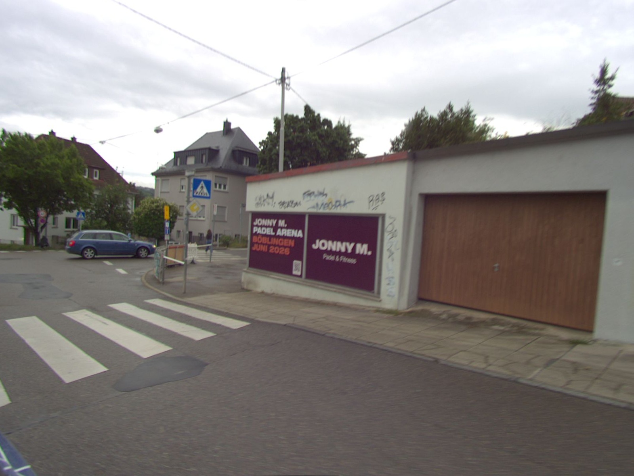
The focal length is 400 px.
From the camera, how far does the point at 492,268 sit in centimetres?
760

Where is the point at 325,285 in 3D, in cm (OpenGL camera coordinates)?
(23, -118, -1017)

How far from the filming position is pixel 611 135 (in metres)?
6.20

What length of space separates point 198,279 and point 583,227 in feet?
38.1

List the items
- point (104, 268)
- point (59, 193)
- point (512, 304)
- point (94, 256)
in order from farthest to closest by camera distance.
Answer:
point (59, 193), point (94, 256), point (104, 268), point (512, 304)

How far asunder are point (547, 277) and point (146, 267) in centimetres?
1606

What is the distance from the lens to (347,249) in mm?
9800

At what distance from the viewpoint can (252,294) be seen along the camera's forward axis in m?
10.9

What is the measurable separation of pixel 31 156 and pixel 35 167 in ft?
3.03

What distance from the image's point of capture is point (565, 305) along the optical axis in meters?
6.77

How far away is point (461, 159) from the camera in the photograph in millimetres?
7922

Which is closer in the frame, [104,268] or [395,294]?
[395,294]

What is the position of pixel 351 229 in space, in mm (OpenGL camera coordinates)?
(843, 200, -9736)

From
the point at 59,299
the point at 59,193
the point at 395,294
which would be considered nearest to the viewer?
the point at 395,294

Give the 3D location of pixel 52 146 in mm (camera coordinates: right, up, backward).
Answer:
(-25903, 8651, -37933)

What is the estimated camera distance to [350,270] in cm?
968

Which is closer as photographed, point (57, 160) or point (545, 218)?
point (545, 218)

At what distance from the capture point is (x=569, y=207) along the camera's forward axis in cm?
679

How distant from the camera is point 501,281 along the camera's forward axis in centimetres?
749

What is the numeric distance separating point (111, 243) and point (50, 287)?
10276 millimetres

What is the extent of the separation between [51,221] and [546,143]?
1878 inches

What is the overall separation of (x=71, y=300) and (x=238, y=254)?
56.6 feet

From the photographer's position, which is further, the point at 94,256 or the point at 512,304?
the point at 94,256
